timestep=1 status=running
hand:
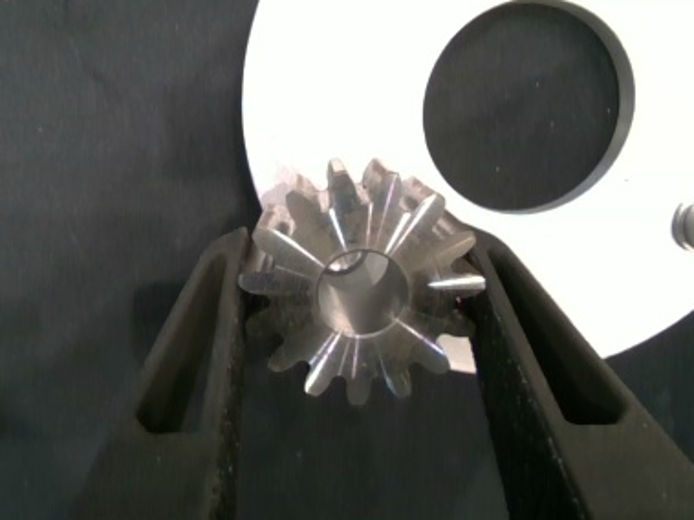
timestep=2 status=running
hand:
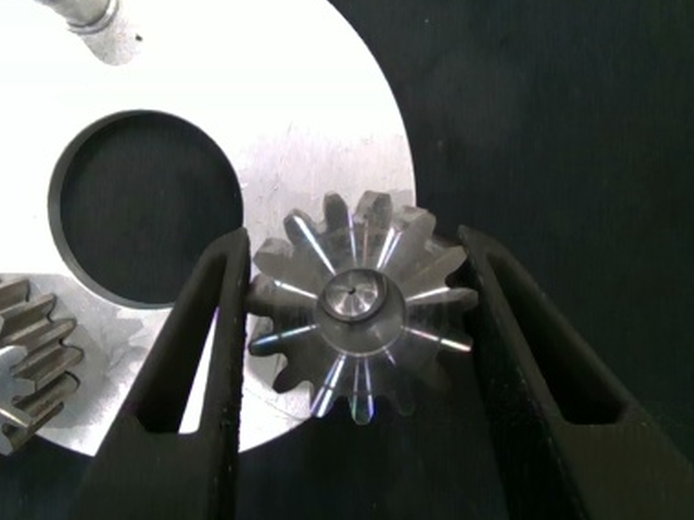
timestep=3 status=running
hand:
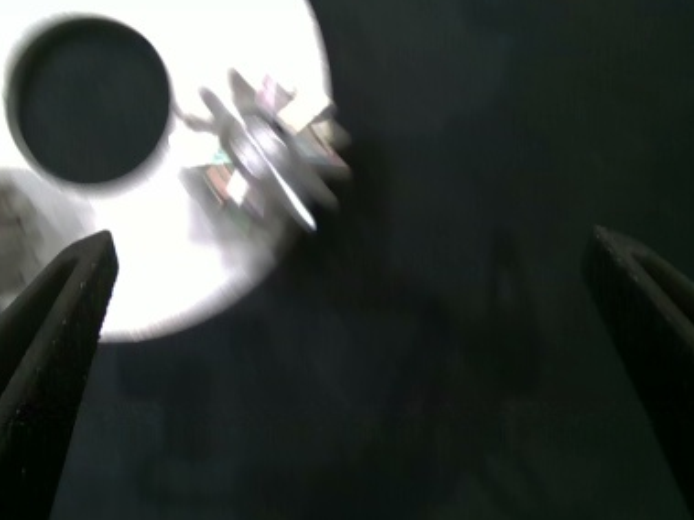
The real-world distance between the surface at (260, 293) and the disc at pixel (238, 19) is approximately 3.2 inches.
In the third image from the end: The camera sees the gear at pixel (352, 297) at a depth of 4.1 inches.
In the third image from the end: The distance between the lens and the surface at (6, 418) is 6.6 inches.
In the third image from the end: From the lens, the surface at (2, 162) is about 5.9 inches away.
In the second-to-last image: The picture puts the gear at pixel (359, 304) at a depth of 4.0 inches.
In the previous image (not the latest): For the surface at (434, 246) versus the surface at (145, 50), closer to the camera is the surface at (434, 246).
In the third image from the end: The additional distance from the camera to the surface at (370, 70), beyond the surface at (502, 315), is 1.9 inches.
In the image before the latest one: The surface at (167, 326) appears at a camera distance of 3.6 inches.
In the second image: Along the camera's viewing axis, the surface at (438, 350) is 4.1 inches out.
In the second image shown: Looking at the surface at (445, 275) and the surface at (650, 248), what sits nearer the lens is the surface at (445, 275).
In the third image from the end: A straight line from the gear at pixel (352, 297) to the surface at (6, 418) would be 5.0 inches long.
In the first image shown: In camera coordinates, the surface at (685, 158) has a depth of 5.9 inches.
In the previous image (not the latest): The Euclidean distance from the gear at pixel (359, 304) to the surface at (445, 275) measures 0.6 inches.
